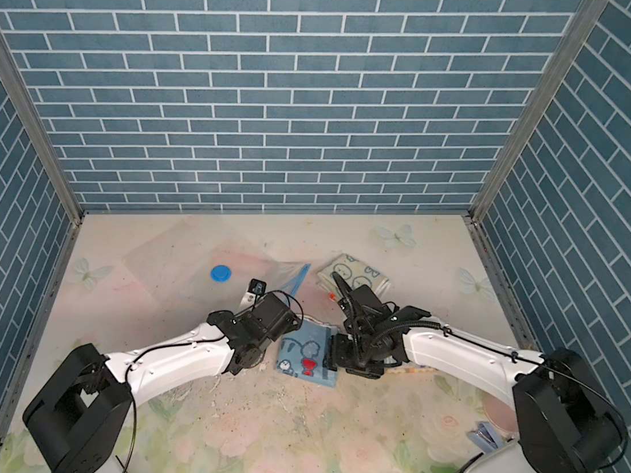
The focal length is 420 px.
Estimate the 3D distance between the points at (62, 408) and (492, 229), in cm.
118.0
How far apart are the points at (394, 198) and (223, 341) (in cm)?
83.6
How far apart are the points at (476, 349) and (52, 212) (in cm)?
108.1
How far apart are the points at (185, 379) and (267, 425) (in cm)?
36.7
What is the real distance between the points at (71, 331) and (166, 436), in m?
0.352
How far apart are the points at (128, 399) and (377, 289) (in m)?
0.739
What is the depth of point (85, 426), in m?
0.440
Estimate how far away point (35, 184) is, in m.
1.072
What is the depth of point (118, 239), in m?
1.187
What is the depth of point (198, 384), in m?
0.910
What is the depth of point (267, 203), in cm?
125.1
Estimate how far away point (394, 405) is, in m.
0.887
